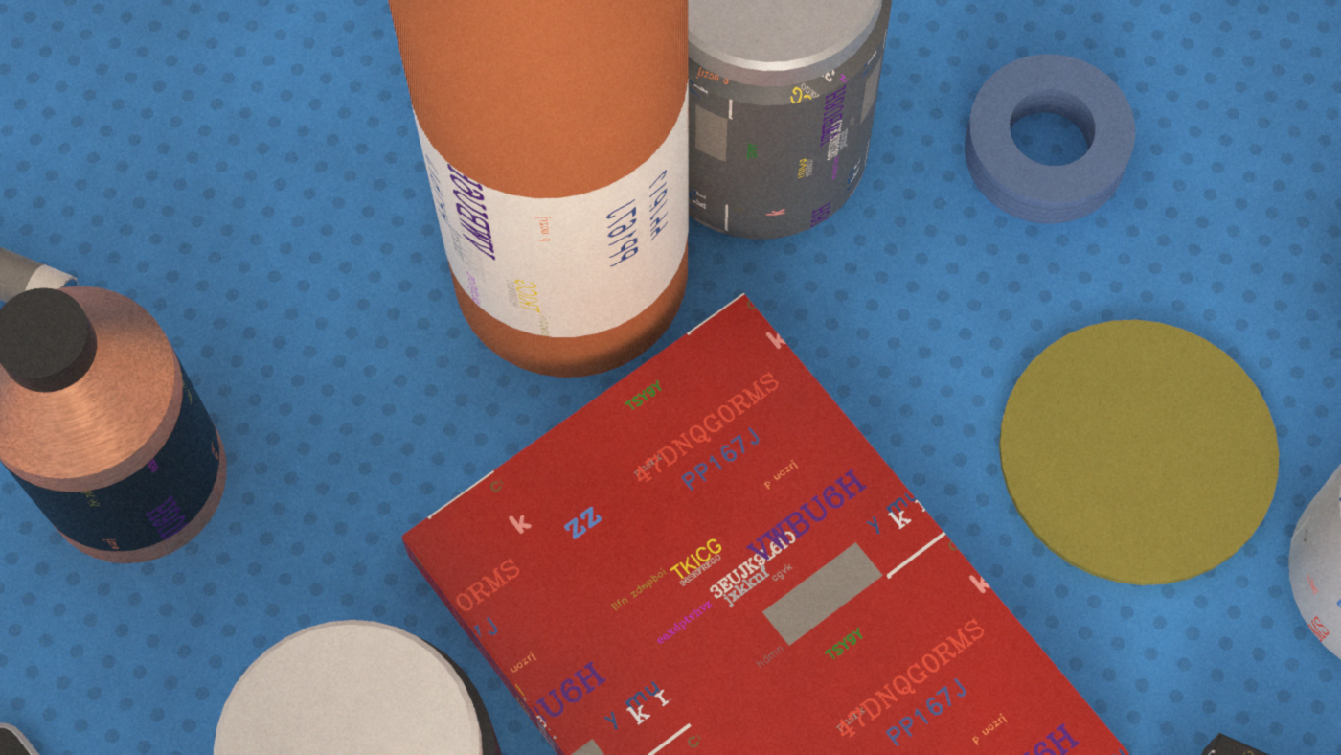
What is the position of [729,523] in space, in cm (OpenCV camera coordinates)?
(2.1, 5.1, 84.5)

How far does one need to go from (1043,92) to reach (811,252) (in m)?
0.107

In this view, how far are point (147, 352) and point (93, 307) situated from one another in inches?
0.88

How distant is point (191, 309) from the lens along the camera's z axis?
90.2 centimetres

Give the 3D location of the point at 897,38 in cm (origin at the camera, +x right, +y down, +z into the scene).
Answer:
(8.8, -13.1, 94.0)

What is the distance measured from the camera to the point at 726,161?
84.7 centimetres

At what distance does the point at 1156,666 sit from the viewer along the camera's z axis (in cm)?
85.1

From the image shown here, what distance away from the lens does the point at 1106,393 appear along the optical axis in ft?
2.898

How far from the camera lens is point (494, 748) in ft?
2.436

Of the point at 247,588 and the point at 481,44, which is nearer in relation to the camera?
the point at 481,44

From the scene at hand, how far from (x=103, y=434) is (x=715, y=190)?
23.7cm

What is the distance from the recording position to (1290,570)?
2.804 feet

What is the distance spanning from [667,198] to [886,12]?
0.099 metres

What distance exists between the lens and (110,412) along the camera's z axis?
771 millimetres

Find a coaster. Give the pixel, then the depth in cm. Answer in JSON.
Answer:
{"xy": [1139, 452], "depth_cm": 87.5}

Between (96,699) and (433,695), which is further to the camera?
(96,699)

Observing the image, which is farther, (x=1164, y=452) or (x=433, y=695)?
(x=1164, y=452)

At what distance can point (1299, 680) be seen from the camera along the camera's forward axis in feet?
2.785
